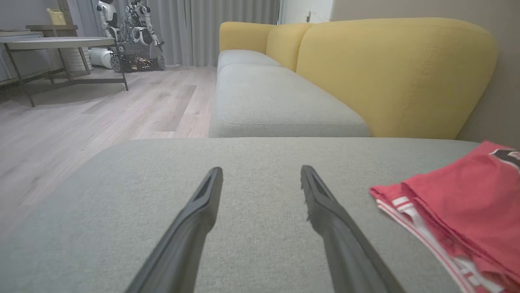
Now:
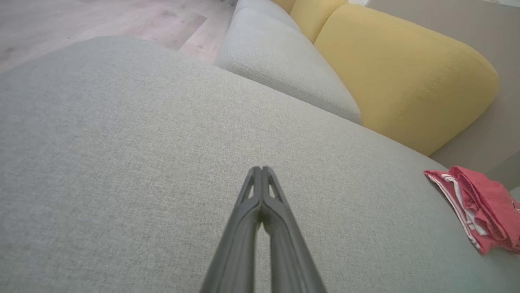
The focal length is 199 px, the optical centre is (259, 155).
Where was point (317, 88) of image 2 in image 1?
[311, 115]
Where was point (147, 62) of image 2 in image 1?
[139, 166]
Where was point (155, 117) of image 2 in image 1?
[152, 228]
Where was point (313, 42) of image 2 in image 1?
[295, 70]
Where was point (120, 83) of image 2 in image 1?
[115, 202]
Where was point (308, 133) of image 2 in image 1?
hidden
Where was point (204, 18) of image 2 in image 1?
[194, 86]
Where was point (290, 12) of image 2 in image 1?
[265, 52]
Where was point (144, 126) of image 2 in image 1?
[141, 244]
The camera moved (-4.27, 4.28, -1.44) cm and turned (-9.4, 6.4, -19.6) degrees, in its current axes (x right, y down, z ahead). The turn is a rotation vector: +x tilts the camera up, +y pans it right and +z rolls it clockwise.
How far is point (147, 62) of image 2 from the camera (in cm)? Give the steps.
Match in image 1: (139, 166)
Lens distortion: small
With the camera's turn undone = (139, 166) rotated by (9.4, -6.4, 19.6) degrees = (113, 84)
Parallax in x = 113 − 147 = -34 px
Pixels from centre = 113 − 259 = -146 px
Depth = (focal length × move right − pixels from centre × move ahead) / parallax = (199 × (-4.27) − (-146) × (-1.44)) / (-34) = (-849.73 − 210.24) / (-34) = -1059.97 / (-34) = 31.2 cm
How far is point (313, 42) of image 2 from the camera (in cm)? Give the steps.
Match in image 1: (295, 70)
Lens distortion: small
With the camera's turn undone = (295, 70) rotated by (9.4, -6.4, 19.6) degrees = (308, 46)
Parallax in x = 308 − 313 = -5 px, too small to triangulate
Depth by eye ≈ 153.5 cm
